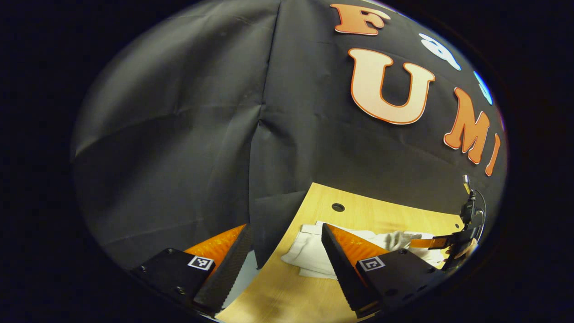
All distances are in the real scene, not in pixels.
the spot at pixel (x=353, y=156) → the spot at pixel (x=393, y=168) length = 19.4 cm.
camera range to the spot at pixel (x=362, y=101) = 45.2 cm.
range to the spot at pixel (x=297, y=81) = 46.3 cm.
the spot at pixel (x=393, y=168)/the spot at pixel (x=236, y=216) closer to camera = The spot at pixel (x=393, y=168).
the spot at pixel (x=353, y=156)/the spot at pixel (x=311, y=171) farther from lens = The spot at pixel (x=311, y=171).
